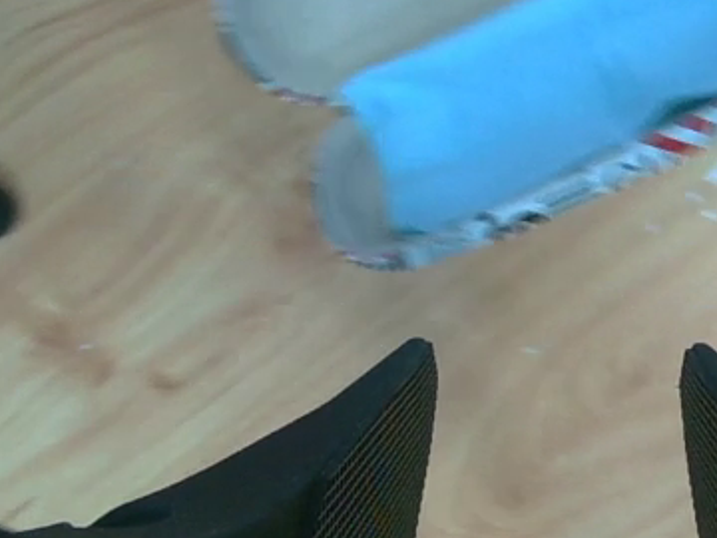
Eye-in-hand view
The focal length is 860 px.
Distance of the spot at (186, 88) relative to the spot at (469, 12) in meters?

0.091 m

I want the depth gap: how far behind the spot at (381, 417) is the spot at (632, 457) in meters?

0.159 m

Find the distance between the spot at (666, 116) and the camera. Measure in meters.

0.206 m

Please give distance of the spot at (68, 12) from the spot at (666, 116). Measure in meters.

0.179 m

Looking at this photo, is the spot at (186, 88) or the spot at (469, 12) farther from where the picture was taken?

the spot at (186, 88)

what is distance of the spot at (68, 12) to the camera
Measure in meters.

0.277 m

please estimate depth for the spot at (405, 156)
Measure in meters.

0.245 m

